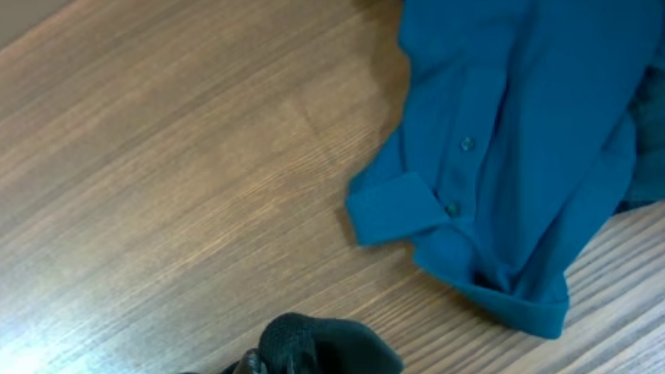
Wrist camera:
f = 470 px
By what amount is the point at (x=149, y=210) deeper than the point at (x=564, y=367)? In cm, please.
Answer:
7.3
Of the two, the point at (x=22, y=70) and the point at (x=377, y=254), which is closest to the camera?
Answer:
point at (x=377, y=254)
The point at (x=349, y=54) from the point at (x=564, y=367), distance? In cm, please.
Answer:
35.5
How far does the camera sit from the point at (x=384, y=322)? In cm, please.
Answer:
42.5
